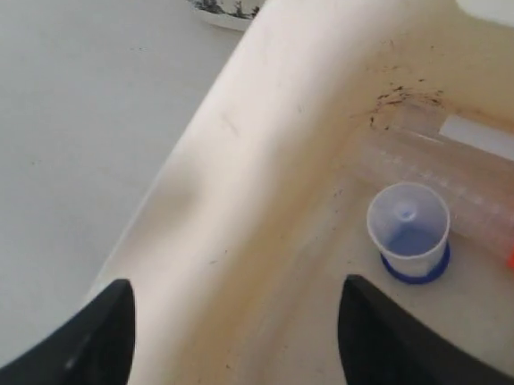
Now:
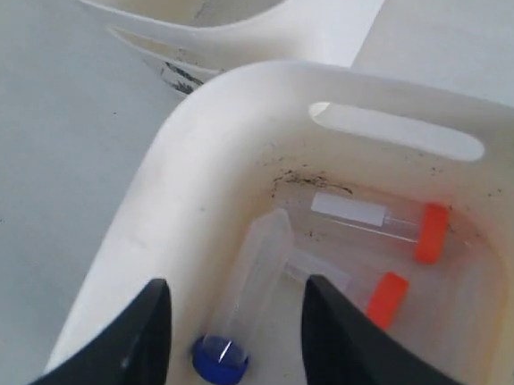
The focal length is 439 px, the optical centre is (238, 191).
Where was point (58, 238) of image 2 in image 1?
[92, 173]
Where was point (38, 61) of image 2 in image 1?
[64, 7]
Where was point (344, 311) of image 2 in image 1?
on the gripper
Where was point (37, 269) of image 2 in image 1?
[73, 204]
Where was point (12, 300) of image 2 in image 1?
[52, 235]
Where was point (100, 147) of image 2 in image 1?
[128, 81]
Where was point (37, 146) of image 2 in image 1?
[67, 88]
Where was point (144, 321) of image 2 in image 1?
on the gripper
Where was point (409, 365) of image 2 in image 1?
on the gripper
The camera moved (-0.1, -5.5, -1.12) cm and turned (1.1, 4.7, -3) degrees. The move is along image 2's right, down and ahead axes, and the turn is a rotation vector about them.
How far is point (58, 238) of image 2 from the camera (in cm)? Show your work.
Same point in image 1: (92, 173)
Lens distortion: small
With the camera's turn undone = (92, 173) rotated by (-1.1, -4.7, 3) degrees = (52, 172)
Disparity in y = 172 - 238 = -66 px
Pixels from centre = 172 - 191 = -19 px
Depth = (focal length * move down - pixels from centre * move ahead) / disparity = (439 * (-5.5) - (-19) * (-1.12)) / (-66) = (-2414.5 - 21.28) / (-66) = -2435.78 / (-66) = 36.9 cm
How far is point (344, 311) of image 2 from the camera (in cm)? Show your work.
Same point in image 1: it moves with the camera, so can't triangulate
Depth by eye ~ 9.9 cm
